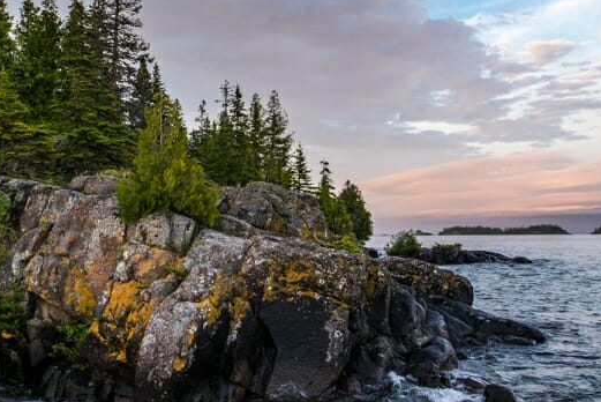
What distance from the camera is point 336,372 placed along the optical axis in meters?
13.6

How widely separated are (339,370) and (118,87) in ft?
90.4

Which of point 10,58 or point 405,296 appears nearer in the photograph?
point 405,296

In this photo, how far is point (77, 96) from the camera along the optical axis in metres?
29.9

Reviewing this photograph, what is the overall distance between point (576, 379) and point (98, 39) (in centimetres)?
3442

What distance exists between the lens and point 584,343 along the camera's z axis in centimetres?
2262

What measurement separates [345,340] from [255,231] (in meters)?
5.81

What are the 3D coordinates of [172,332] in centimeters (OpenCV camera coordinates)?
(-336, 340, 1235)

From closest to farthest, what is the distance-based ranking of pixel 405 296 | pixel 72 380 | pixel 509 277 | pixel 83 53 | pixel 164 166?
pixel 72 380 < pixel 164 166 < pixel 405 296 < pixel 83 53 < pixel 509 277

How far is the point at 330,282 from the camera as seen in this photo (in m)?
14.5

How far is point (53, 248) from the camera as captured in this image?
15.4 m

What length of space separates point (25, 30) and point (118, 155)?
20.4 meters

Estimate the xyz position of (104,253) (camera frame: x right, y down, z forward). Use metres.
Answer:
(-6.32, 1.68, 14.97)

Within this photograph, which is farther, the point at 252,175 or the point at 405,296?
the point at 252,175

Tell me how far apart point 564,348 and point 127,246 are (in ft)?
60.5

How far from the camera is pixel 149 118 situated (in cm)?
1690

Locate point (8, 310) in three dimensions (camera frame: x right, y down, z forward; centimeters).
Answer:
(-949, 354, 1485)

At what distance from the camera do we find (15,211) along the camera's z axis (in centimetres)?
1905

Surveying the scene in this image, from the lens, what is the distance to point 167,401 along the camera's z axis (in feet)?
39.1

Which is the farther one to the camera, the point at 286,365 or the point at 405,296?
the point at 405,296

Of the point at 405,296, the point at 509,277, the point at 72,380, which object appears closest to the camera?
the point at 72,380

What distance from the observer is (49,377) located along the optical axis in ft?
44.2

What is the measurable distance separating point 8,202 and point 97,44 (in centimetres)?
1964
